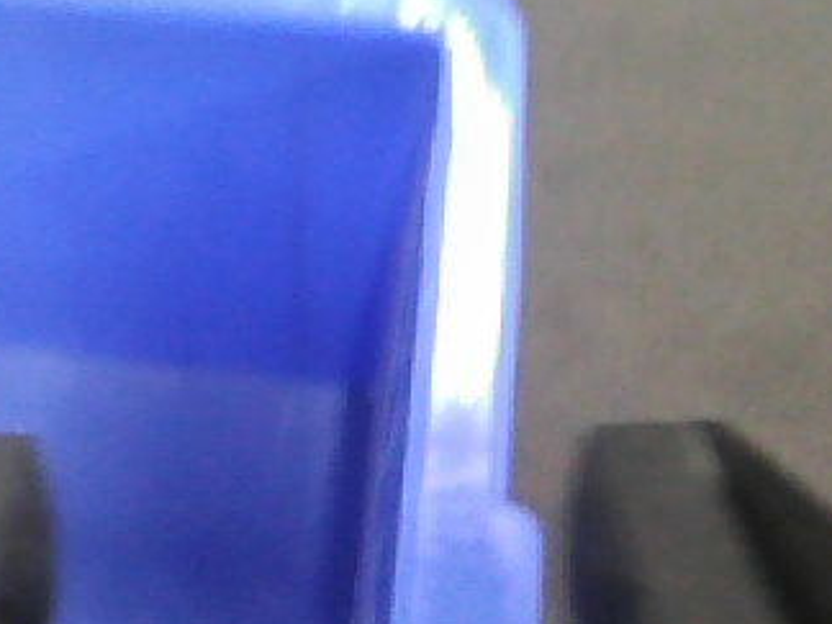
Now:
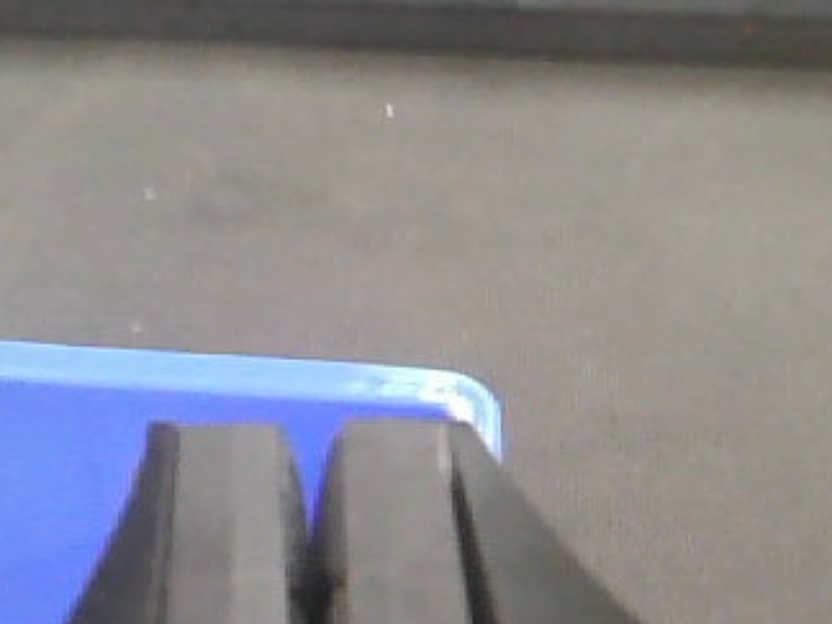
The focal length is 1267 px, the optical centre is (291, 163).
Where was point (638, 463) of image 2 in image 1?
[656, 92]
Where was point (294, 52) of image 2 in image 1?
out of view
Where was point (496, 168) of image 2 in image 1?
out of view
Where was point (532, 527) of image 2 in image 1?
on the gripper
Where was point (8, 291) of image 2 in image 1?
out of view
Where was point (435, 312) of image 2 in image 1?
out of view
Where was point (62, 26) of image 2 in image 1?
out of view
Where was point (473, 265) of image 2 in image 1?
out of view
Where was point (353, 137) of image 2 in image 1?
out of view
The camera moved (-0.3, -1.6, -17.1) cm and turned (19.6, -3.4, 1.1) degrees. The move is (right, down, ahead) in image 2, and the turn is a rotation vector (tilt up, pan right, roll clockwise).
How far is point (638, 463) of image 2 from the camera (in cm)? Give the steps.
Same point in image 1: (656, 92)
Lens distortion: small
Without the rotation = (656, 92) rotated by (-19.6, 3.4, -1.1) degrees = (759, 530)
Disparity in x = 759 - 638 = 121 px
Pixels from centre = 759 - 291 = 468 px
Depth = (focal length * move right - pixels from centre * move ahead) / disparity = (1267 * (-0.3) - 468 * (-17.1)) / 121 = (-380.1 - (-8002.8)) / 121 = 7622.7 / 121 = 63.0 cm
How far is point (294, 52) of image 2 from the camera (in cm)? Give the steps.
Same point in image 1: out of view, so can't triangulate
Depth ≈ 96.5 cm
